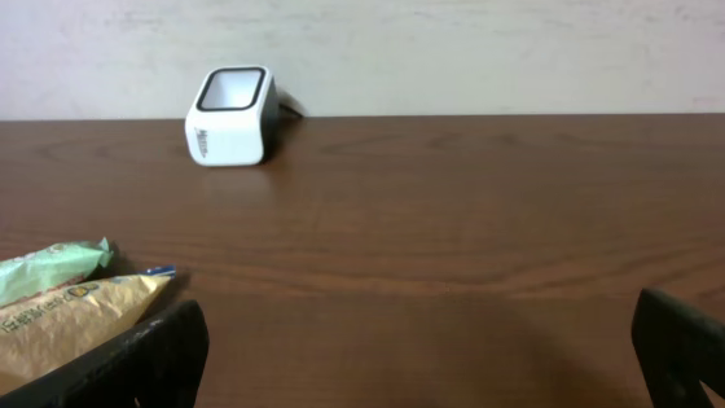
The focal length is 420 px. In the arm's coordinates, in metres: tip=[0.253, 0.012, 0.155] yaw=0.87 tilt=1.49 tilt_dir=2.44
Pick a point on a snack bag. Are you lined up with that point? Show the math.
Snack bag: pixel (58, 324)
Spot straight below the gripper: below the picture
Gap right in the picture ≈ -0.218 m
Gap up in the picture ≈ 0.109 m
Picture right, in the arm's axes = (cos(yaw), sin(yaw)) = (cos(0.87), sin(0.87)) = (0.645, 0.764)
Picture up, in the arm's axes = (-sin(yaw), cos(yaw)) = (-0.764, 0.645)
Move = gap right * picture right + gap up * picture up = -0.218 * (0.645, 0.764) + 0.109 * (-0.764, 0.645) = (-0.224, -0.096) m
Target = tip + move = (0.253, 0.012) + (-0.224, -0.096) = (0.029, -0.084) m
Distance to move = sqrt((-0.224)^2 + (-0.096)^2) = 0.244 m
Lined up (within 0.02 m)? 0.244 >= 0.02, so no
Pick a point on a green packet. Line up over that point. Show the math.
Green packet: pixel (56, 267)
Spot straight below the gripper: below the picture
Gap right in the picture ≈ -0.266 m
Gap up in the picture ≈ 0.166 m
Picture right, in the arm's axes = (cos(yaw), sin(yaw)) = (cos(0.87), sin(0.87)) = (0.645, 0.764)
Picture up, in the arm's axes = (-sin(yaw), cos(yaw)) = (-0.764, 0.645)
Move = gap right * picture right + gap up * picture up = -0.266 * (0.645, 0.764) + 0.166 * (-0.764, 0.645) = (-0.298, -0.096) m
Target = tip + move = (0.253, 0.012) + (-0.298, -0.096) = (-0.045, -0.084) m
Distance to move = sqrt((-0.298)^2 + (-0.096)^2) = 0.313 m
Lined up before the move (within 0.02 m)? 0.313 >= 0.02, so no
